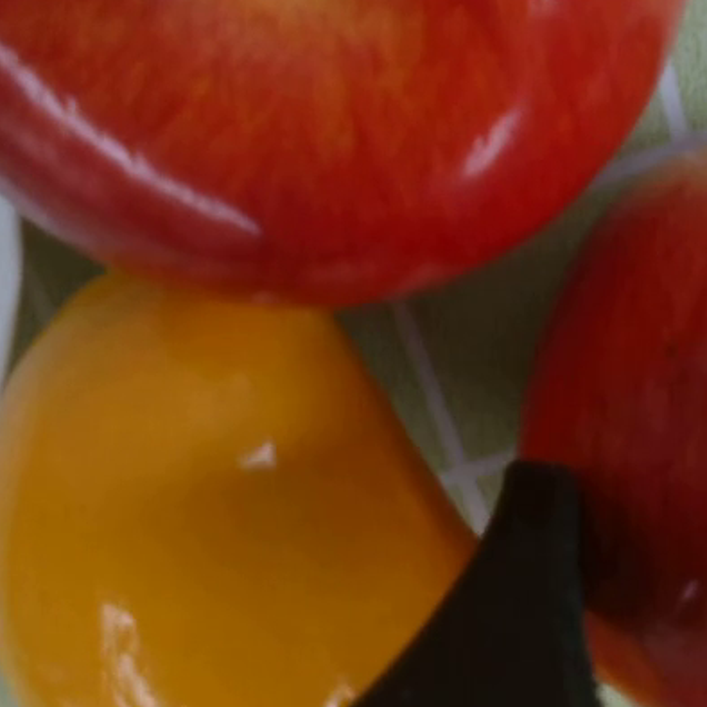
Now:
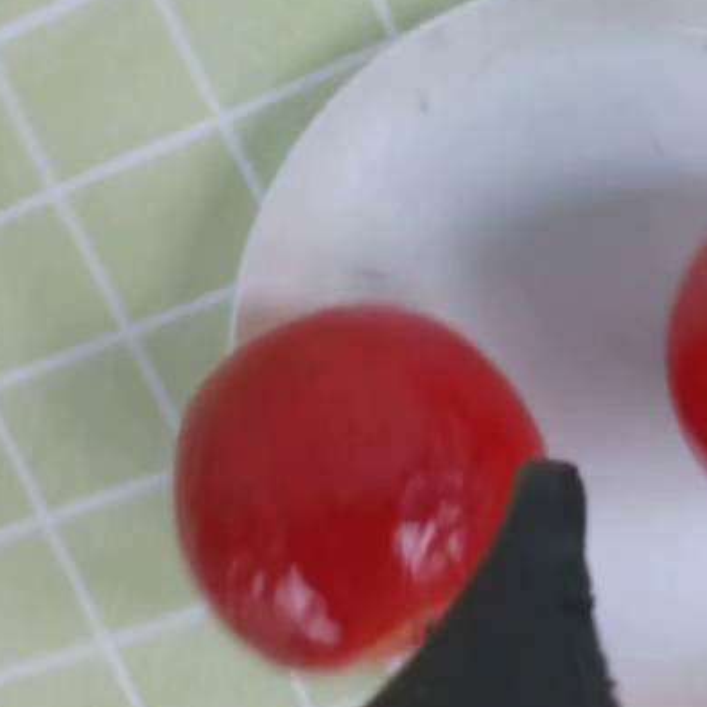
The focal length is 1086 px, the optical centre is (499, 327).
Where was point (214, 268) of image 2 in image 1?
out of view
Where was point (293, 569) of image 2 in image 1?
out of view
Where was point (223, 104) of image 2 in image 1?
out of view
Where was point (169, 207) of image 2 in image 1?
out of view
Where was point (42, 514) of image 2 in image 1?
out of view
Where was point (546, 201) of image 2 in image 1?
out of view
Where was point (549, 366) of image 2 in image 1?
out of view
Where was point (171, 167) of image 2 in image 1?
out of view
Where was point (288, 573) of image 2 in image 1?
out of view
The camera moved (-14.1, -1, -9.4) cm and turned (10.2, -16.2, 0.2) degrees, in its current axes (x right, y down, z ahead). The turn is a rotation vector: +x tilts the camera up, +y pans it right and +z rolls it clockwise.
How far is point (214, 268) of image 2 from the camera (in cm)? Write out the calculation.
In image 1: out of view, so can't triangulate
Depth by eye ~ 28.4 cm
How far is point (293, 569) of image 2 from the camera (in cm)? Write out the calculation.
In image 1: out of view, so can't triangulate
Depth by eye ~ 20.7 cm
